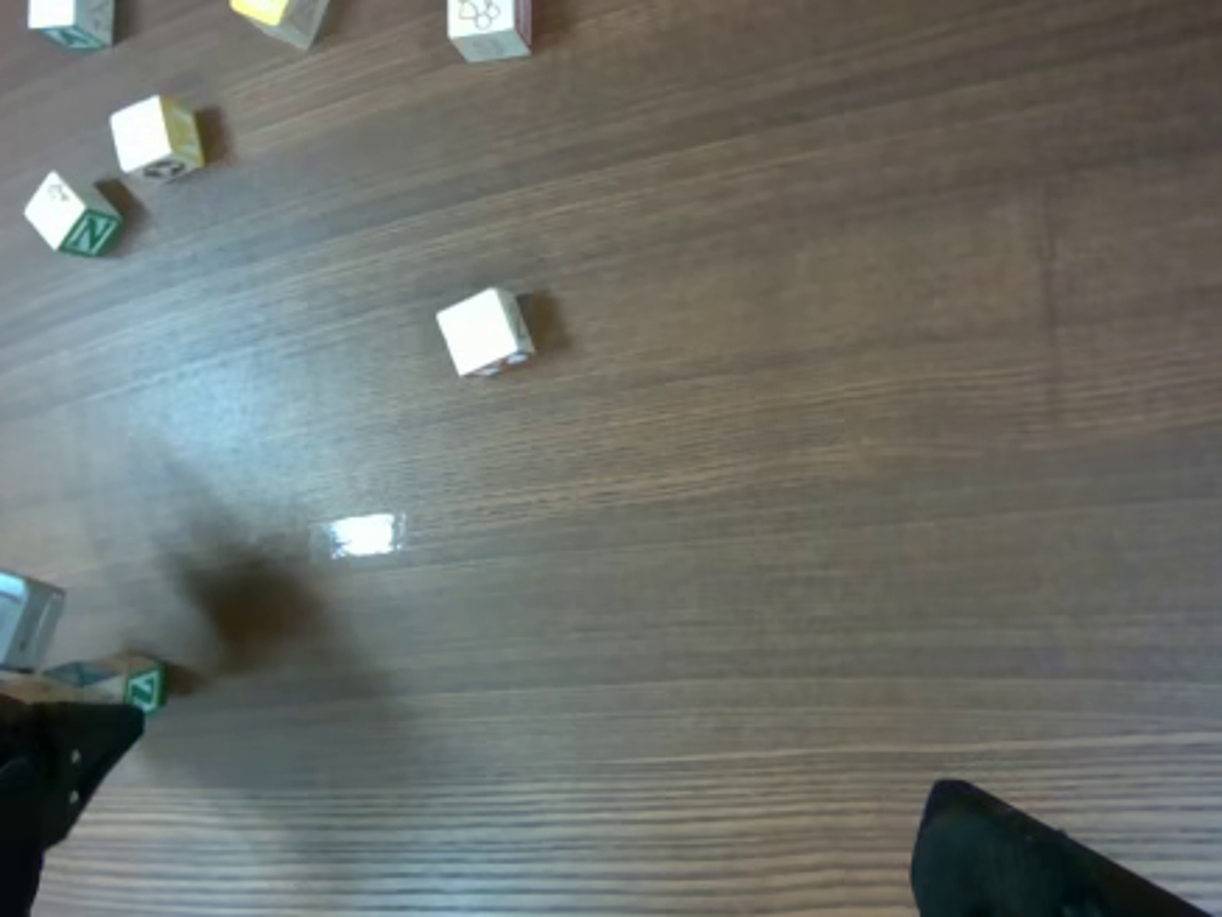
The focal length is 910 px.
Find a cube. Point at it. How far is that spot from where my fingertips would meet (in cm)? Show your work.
Where the fingertips would meet: pixel (475, 823), depth ~ 9.5 cm
Cube: pixel (482, 322), depth ~ 40.4 cm
Ahead = object depth - fingertip depth = 40.4 - 9.5 = 30.9 cm
Right of the fingertips ~ 0.2 cm
Down from the fingertips ~ -10.9 cm
Distance = sqrt(ahead**2 + right**2 + down**2) = sqrt(30.9**2 + 0.2**2 + (-10.9)**2) = 32.8 cm
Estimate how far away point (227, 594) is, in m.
0.489
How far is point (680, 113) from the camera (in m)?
0.399
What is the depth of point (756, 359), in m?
0.395
